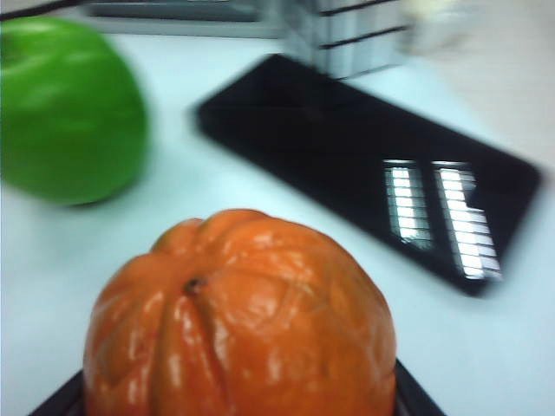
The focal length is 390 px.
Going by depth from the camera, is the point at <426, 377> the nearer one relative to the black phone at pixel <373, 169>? Yes
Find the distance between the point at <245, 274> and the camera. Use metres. 0.080 m
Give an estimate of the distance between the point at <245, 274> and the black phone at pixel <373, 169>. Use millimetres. 120 mm
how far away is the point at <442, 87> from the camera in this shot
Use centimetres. 24.2 cm
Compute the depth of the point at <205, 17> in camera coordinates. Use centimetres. 29.2 cm
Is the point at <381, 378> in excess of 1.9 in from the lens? Yes
